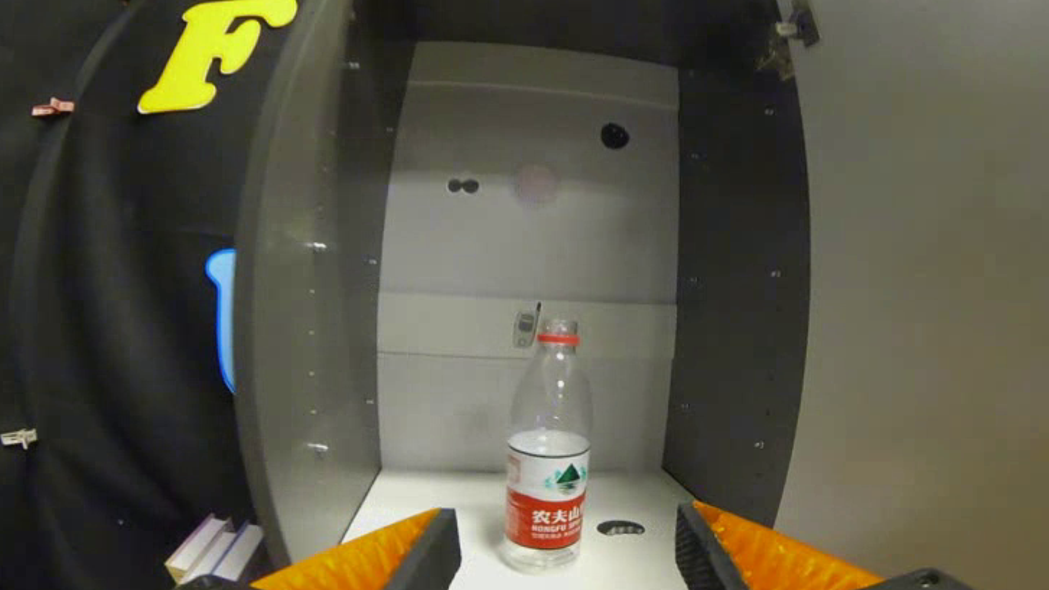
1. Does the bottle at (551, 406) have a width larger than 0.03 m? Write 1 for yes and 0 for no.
1
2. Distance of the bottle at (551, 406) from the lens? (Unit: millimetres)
about 313 mm
